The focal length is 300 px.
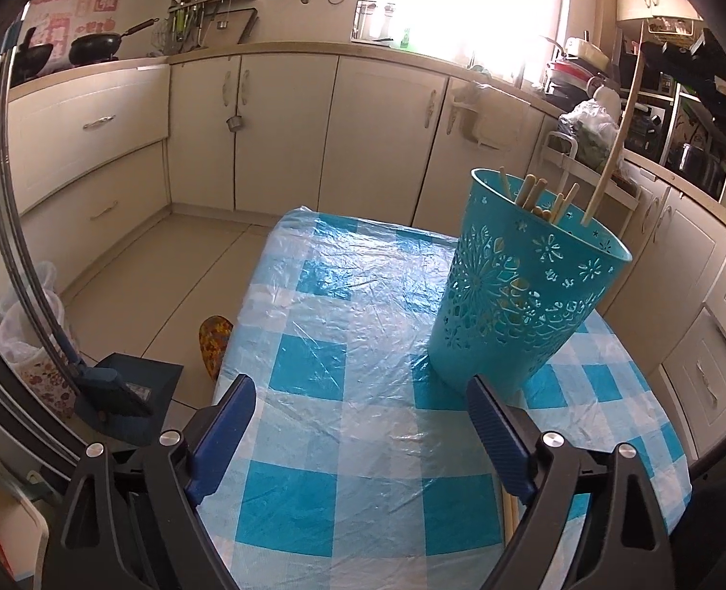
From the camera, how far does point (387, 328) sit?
0.274m

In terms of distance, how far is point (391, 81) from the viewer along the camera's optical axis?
790mm

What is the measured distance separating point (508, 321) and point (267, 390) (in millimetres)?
172

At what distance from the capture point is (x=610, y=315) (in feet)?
2.579

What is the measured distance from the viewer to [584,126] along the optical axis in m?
0.590

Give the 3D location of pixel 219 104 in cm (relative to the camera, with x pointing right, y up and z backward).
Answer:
(-54.5, 73.0, -85.8)

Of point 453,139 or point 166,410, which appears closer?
point 166,410

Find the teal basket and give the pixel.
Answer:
(520, 293)

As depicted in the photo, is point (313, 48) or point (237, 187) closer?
point (313, 48)

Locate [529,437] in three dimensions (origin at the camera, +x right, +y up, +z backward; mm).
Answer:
(50, -42, -70)

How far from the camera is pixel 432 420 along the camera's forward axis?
0.672ft

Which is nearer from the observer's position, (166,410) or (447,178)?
(166,410)

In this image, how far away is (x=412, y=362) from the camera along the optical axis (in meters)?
0.248

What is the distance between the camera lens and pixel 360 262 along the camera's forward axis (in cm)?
34.7

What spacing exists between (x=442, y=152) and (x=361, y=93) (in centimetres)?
34.3

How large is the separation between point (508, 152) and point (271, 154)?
874 mm

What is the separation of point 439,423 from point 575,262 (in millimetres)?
149

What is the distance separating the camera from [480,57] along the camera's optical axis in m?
1.056
